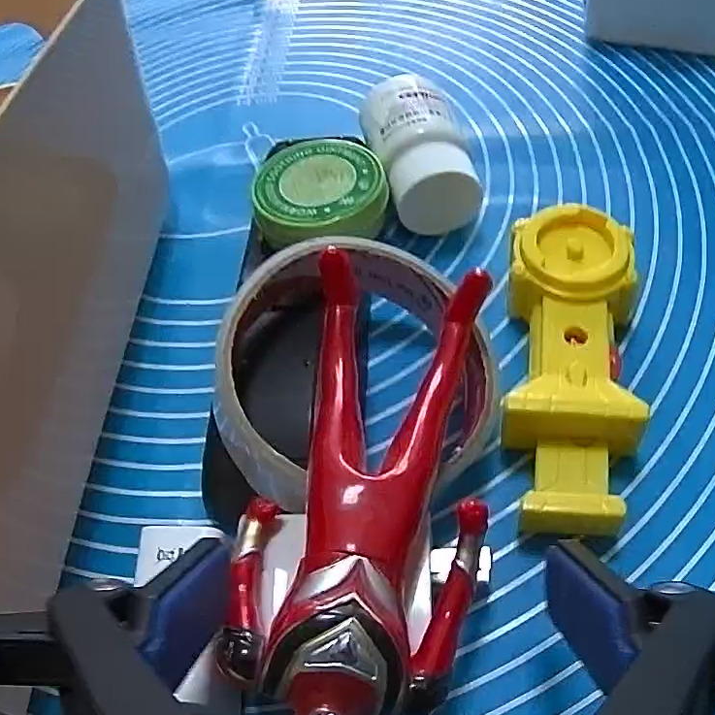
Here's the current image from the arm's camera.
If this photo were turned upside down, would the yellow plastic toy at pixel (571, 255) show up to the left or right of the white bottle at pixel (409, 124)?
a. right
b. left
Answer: b. left
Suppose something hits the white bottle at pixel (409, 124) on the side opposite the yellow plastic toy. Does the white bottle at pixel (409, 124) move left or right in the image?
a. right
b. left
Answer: a. right
